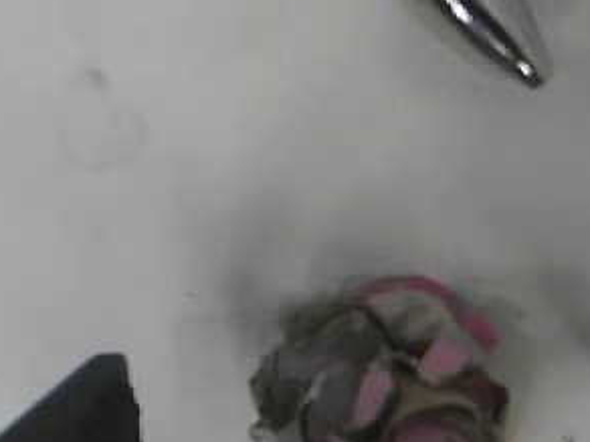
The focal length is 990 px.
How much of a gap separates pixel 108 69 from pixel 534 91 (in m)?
0.051

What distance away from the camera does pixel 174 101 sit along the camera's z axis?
0.123 metres

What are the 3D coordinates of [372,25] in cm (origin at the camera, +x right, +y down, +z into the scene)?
(0.9, -2.3, 11.5)

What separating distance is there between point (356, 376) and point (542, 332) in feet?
0.095

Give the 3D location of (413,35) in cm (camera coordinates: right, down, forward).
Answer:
(1.4, -2.2, 11.5)

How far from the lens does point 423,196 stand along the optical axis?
12.3 cm

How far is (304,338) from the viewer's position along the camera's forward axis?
0.129 metres

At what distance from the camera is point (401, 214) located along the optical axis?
12.5 cm

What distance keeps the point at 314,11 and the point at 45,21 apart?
0.032 m

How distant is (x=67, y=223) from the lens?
132 millimetres

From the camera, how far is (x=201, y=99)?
4.81 inches

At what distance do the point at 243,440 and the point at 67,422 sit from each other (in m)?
0.045

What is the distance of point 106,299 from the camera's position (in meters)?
0.136

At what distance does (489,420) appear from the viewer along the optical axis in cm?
11.2

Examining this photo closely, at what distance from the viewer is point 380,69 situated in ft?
0.384

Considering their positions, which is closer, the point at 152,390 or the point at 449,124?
the point at 449,124

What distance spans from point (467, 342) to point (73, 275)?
5.3 cm

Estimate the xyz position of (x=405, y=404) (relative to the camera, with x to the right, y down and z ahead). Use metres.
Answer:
(0.012, 0.020, 0.110)

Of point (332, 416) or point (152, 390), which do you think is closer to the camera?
point (332, 416)
